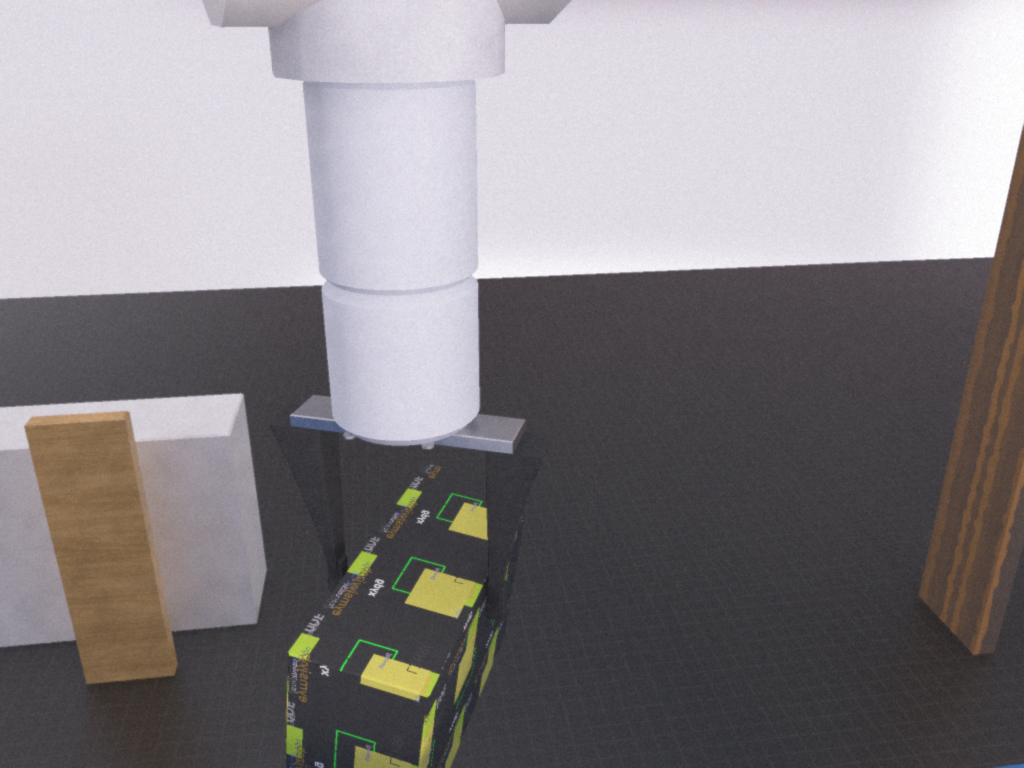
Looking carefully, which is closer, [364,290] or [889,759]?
[364,290]

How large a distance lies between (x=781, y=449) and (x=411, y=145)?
2446mm

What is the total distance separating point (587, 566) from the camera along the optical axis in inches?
80.79

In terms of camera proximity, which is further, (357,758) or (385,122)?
(357,758)

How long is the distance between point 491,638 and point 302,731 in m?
0.13

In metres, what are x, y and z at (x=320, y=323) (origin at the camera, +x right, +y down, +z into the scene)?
(-0.783, -0.247, 3.612)

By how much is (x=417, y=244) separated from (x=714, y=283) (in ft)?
12.97

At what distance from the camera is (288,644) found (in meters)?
1.80

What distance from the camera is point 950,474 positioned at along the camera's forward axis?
5.928ft

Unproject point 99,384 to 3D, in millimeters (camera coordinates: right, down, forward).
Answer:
(-1418, 2, 3035)

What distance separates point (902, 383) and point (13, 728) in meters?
2.74

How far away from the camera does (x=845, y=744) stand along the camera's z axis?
155.9 cm

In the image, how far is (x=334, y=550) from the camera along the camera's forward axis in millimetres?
410

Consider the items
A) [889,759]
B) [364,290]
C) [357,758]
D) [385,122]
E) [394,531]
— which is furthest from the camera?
[889,759]

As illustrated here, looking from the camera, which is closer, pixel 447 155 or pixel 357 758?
pixel 447 155

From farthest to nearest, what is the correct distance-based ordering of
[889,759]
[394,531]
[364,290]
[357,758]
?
[889,759], [394,531], [357,758], [364,290]

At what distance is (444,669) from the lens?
0.35 meters

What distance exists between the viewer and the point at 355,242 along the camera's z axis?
12.51 inches

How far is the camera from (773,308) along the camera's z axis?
3786 millimetres

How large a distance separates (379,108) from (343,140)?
1.8 cm

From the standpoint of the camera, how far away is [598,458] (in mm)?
2539

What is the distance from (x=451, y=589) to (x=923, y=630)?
69.11 inches

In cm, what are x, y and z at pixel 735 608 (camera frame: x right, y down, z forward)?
(48.3, 48.5, 190.9)
